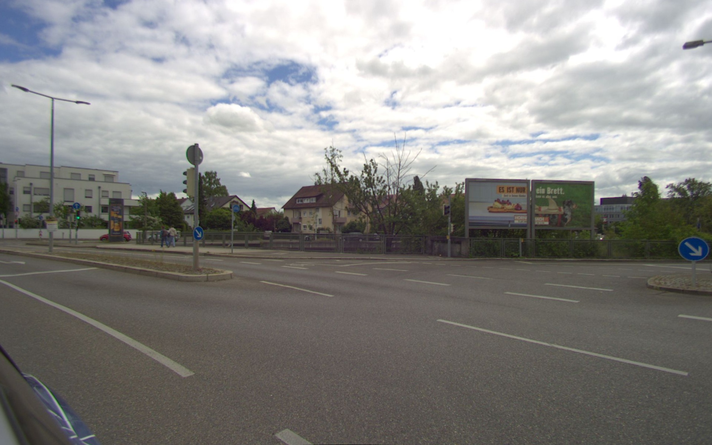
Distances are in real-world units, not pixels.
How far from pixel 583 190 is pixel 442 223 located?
8.24 m

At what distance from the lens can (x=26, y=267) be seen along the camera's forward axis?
14750 millimetres

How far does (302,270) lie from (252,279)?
9.83 ft

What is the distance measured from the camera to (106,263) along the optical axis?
14.1 metres

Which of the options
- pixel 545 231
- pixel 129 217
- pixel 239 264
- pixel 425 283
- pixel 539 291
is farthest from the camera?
pixel 129 217

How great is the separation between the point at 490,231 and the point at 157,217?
196 feet

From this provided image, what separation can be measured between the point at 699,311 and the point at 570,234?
16947 millimetres

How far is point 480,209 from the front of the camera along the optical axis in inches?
835

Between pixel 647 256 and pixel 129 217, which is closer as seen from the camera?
pixel 647 256

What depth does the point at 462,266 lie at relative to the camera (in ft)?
55.3

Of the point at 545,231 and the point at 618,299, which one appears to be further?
the point at 545,231

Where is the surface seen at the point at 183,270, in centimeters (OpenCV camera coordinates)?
(-506, 146, 1121)

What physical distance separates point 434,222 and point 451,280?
1179cm

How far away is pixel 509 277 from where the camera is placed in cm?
1193

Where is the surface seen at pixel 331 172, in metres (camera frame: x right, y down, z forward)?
(-1.09, -2.78, 21.69)

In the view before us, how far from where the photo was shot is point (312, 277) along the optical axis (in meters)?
11.5

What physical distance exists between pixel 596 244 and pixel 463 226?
25.5ft

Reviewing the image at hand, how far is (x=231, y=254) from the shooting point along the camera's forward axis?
2132 cm

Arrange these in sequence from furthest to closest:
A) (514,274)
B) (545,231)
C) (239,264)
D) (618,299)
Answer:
(545,231)
(239,264)
(514,274)
(618,299)

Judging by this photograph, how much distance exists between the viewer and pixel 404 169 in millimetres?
22752

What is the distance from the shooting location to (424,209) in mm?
22058

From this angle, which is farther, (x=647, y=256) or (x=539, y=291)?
(x=647, y=256)

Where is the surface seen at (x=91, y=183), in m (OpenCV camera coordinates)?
(-46.92, -6.58, 66.88)
